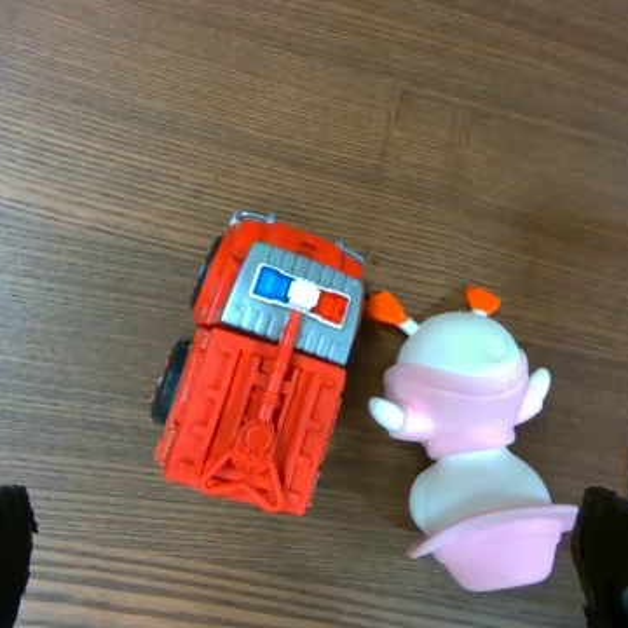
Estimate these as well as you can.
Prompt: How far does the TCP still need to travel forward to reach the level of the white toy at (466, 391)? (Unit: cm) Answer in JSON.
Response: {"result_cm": 10.4}

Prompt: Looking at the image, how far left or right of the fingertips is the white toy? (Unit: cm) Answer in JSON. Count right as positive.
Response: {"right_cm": 5.9}

